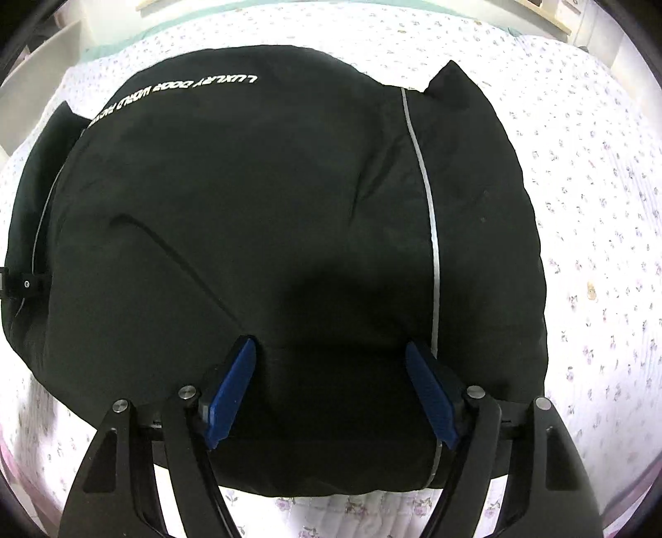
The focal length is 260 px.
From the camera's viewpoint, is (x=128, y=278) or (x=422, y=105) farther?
(x=422, y=105)

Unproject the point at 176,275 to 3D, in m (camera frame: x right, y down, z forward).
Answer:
(-0.079, 0.000, 0.113)

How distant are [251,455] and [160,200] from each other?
0.14 metres

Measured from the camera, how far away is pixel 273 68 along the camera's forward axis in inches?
5.77

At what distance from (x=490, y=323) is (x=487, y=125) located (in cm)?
13.9

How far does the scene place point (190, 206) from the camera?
0.392 ft

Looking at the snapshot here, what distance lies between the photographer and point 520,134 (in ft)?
0.69

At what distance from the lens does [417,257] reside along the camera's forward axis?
0.401 feet

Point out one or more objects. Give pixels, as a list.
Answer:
- flowered bedcover (600, 207)

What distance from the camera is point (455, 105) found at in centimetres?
14.1

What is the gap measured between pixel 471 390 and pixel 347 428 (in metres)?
0.06

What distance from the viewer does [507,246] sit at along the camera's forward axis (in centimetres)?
11.9

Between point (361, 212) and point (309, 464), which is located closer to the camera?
point (309, 464)

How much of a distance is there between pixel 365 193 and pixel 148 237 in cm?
12.4

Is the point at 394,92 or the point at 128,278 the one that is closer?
the point at 128,278

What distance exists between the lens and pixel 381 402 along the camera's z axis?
10.4cm

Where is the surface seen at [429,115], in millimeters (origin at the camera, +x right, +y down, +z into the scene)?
(70, -114, 146)

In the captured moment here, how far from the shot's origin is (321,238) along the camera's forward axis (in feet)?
0.40
